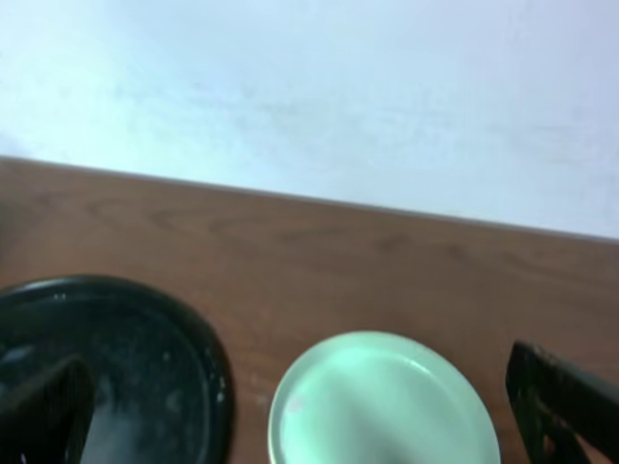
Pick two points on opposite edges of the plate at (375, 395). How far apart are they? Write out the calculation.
Actual size ~ 17.7 cm
Edge pixels: (274, 397), (479, 397)
Size in the image = 479 - 274 = 205 px
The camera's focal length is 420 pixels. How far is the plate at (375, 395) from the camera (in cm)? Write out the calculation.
Distance = focal length * actual size / size in the image = 420 * 17.7 / 205 = 36.3 cm
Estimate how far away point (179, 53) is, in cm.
57.1
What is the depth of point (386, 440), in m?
0.358
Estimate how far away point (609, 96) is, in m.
0.497
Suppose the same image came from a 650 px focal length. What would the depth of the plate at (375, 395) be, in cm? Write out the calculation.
Distance = focal length * actual size / size in the image = 650 * 17.7 / 205 = 56.1 cm
